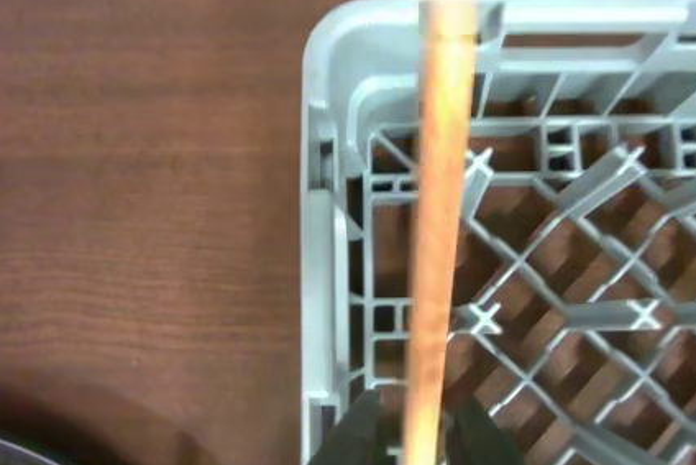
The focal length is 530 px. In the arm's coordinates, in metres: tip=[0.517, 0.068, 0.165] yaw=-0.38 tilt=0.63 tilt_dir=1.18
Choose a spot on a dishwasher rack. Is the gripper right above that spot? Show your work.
Dishwasher rack: at (324, 176)
Going straight down, the gripper lands at: (411, 364)
Error right in the picture ≈ -0.032 m
Error up in the picture ≈ 0.068 m
Picture right, in the arm's axes = (cos(yaw), sin(yaw)) = (cos(-0.38), sin(-0.38)) = (0.929, -0.371)
Picture up, in the arm's axes = (-sin(yaw), cos(yaw)) = (0.371, 0.929)
Move = error right · picture right + error up · picture up = -0.032 · (0.929, -0.371) + 0.068 · (0.371, 0.929) = (-0.005, 0.075) m
Goal = tip + move = (0.517, 0.068) + (-0.005, 0.075) = (0.512, 0.143) m
Length of the move = √((-0.005)² + 0.075²) = 0.075 m
Lined up (within 0.02 m)? 0.075 ≥ 0.02, so no
